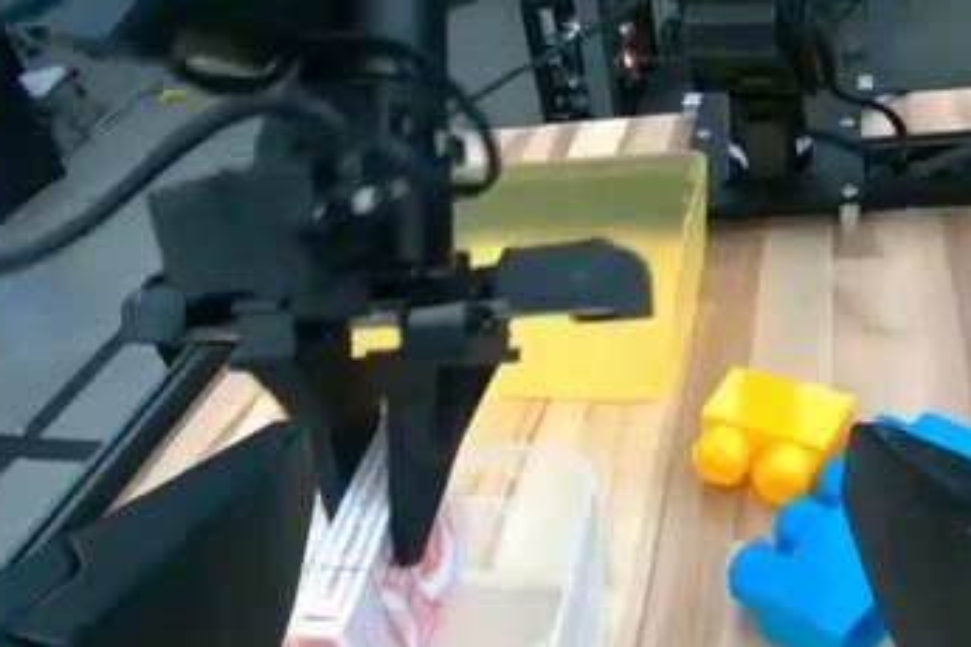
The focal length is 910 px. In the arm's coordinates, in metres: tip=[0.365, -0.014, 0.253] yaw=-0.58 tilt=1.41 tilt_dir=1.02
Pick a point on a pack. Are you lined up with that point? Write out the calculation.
Pack: pixel (353, 625)
Spot straight below the gripper: below the image
Gap right in the image ≈ -0.085 m
Gap up in the image ≈ 0.107 m
Image right, in the arm's axes = (cos(yaw), sin(yaw)) = (cos(-0.58), sin(-0.58)) = (0.836, -0.548)
Image up, in the arm's axes = (-sin(yaw), cos(yaw)) = (0.548, 0.836)
Move = gap right · image right + gap up · image up = -0.085 · (0.836, -0.548) + 0.107 · (0.548, 0.836) = (-0.012, 0.136) m
New position = tip + move = (0.365, -0.014) + (-0.012, 0.136) = (0.353, 0.122) m
Length of the move = √((-0.012)² + 0.136²) = 0.137 m
Lined up (within 0.02 m)? 0.137 ≥ 0.02, so no
